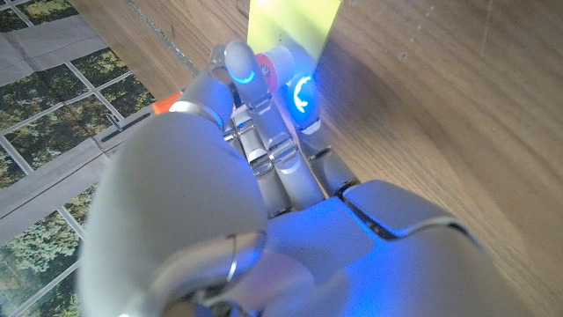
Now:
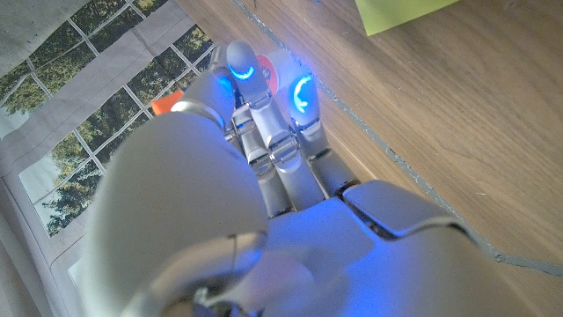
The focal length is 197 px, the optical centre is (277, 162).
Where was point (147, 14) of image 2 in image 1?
[36, 22]
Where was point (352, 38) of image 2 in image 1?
hidden
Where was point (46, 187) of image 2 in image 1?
out of view
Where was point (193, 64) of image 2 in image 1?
[97, 88]
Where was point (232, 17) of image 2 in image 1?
[149, 43]
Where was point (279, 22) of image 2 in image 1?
[199, 53]
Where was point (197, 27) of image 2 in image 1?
[110, 51]
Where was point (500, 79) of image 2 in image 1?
[401, 126]
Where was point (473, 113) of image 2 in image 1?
[382, 158]
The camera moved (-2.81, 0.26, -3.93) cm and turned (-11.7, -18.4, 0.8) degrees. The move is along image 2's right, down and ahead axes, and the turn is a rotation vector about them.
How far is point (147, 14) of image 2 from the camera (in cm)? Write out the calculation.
In image 1: (36, 22)
Lens distortion: small, but non-square pixels can throw off triangulation
Estimated depth ~ 71.6 cm
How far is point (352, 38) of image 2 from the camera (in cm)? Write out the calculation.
In image 1: hidden, so can't triangulate
Estimated depth ~ 22.1 cm
